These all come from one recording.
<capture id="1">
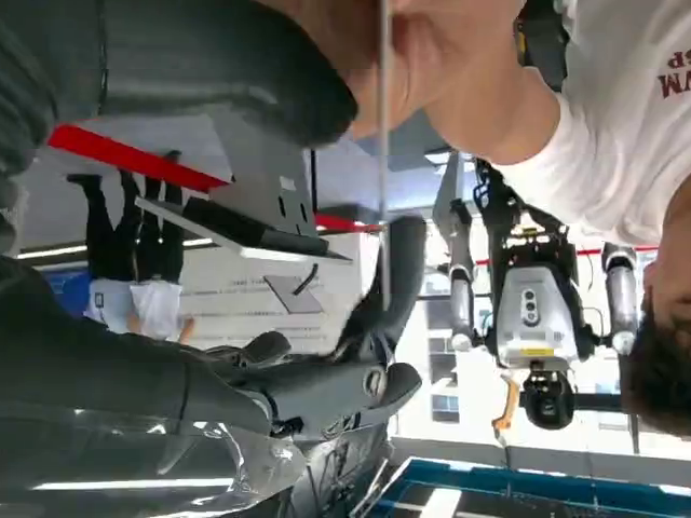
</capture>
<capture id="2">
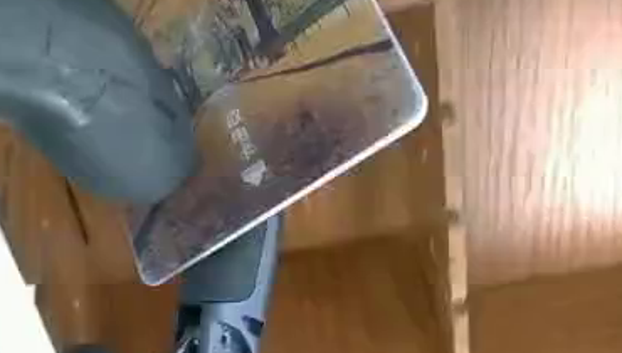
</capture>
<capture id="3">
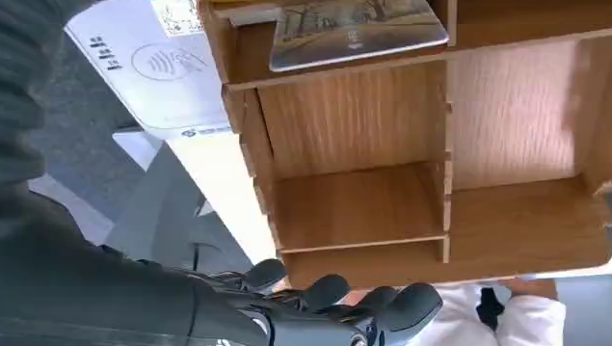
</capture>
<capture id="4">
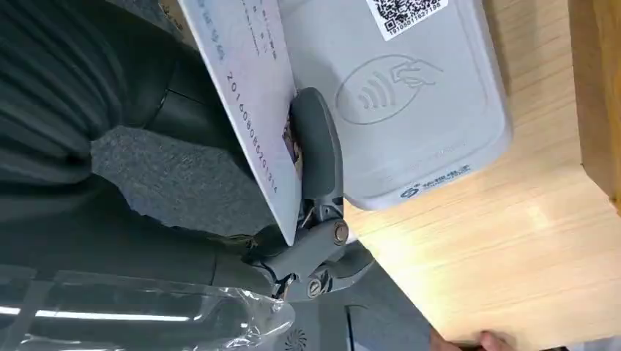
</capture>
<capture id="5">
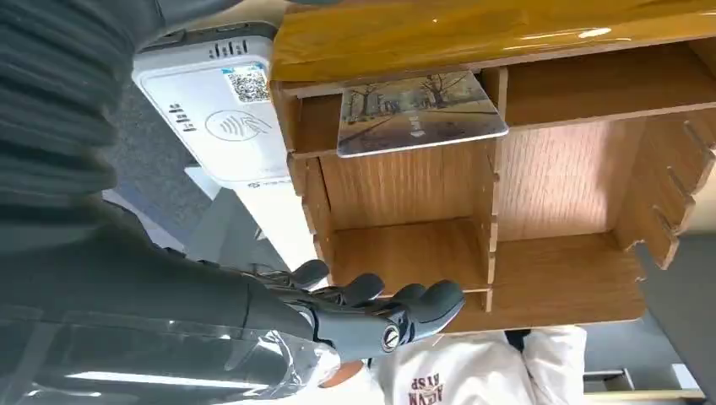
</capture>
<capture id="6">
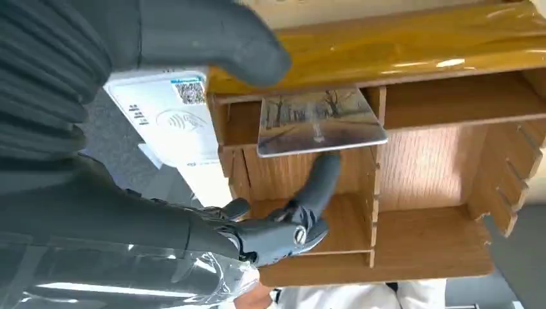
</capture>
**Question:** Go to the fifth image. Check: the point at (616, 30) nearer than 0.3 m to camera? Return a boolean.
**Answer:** True

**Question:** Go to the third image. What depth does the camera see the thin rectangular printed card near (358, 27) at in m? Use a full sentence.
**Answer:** The depth at the thin rectangular printed card near (358, 27) is 0.14 m.

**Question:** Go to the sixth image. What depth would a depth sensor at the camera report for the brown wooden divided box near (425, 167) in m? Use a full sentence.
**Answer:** In camera coordinates, the brown wooden divided box near (425, 167) has a depth of 0.23 m.

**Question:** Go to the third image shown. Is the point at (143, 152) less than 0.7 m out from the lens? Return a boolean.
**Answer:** False

